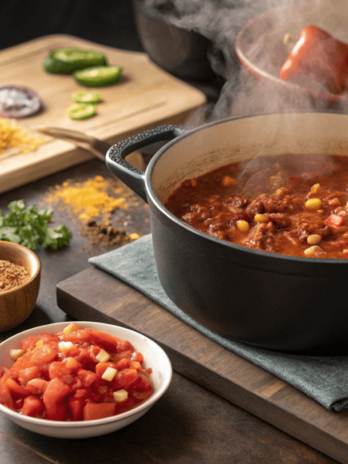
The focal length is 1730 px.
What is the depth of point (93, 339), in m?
1.44
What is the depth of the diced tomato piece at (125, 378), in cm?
141.0
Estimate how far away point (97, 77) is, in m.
1.91
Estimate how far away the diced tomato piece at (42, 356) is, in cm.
141.4
